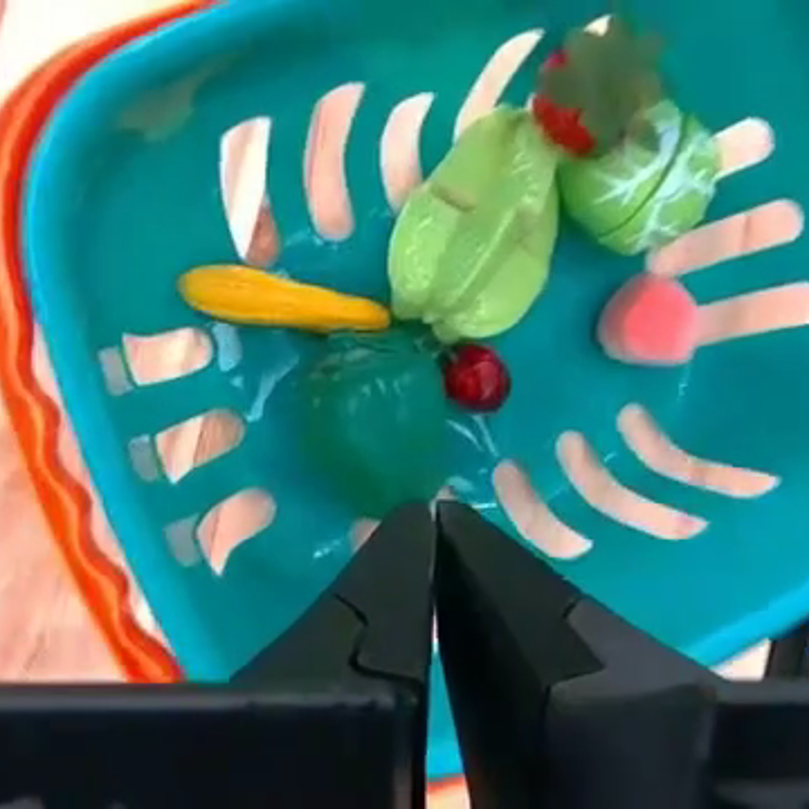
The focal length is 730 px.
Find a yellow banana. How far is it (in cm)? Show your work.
Location: (284, 297)
Edges: (180, 288), (387, 310)
Span in the image = sqrt((387 - 180)^2 + (310 - 288)^2) = 208 px
Actual span ≈ 6.4 cm
Depth = focal length * actual span / span in the image = 730 * 6.4 / 208 = 22.5 cm
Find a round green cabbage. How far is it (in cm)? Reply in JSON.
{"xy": [641, 183], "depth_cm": 21.8}
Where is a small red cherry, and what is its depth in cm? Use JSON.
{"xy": [475, 376], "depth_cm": 23.2}
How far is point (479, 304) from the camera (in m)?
0.21
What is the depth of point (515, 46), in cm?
19.6
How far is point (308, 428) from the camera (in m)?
0.21
